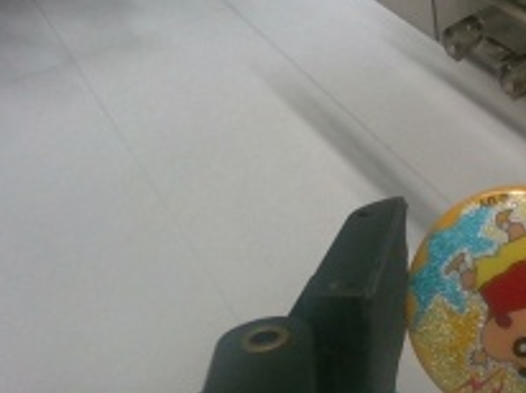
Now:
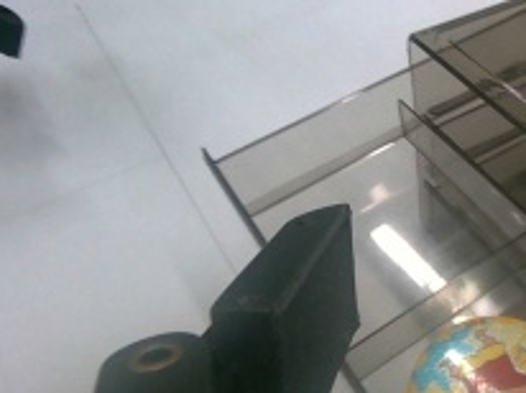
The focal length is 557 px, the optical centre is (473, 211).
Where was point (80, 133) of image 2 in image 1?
out of view
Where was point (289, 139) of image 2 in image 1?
out of view
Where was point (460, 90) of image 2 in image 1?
out of view
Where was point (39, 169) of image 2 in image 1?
[122, 20]
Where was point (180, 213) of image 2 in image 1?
[250, 41]
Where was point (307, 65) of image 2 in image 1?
out of view
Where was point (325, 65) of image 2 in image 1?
out of view
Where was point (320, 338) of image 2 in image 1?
on the gripper
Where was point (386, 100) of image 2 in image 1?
out of view
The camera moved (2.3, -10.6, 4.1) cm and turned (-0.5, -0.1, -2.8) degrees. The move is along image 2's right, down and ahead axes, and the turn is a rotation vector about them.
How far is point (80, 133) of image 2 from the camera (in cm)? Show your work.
Match in image 1: out of view, so can't triangulate
Estimated depth ≈ 30.8 cm
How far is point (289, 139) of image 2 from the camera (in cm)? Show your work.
Match in image 1: out of view, so can't triangulate
Estimated depth ≈ 17.1 cm
